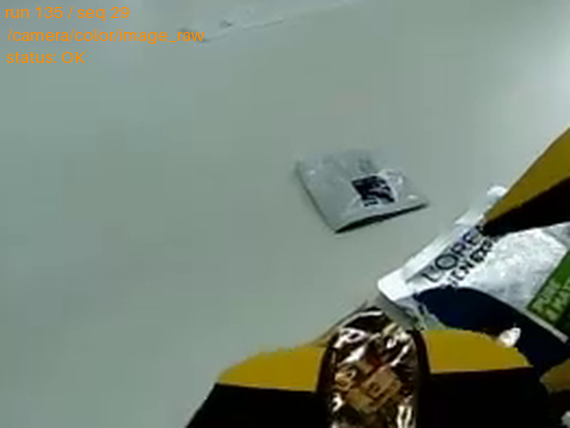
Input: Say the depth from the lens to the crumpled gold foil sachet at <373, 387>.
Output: ~18.6 centimeters
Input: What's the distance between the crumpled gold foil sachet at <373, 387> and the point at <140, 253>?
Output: ~14.0 centimeters
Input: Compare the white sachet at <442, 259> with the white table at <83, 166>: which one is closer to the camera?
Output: the white sachet
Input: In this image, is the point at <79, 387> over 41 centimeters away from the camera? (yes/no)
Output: no
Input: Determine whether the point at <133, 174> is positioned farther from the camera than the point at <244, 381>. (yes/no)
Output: yes
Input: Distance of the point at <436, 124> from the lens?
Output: ~33.1 centimeters
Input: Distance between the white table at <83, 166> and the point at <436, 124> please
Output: ~26.2 centimeters
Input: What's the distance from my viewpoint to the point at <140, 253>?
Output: ~24.6 centimeters
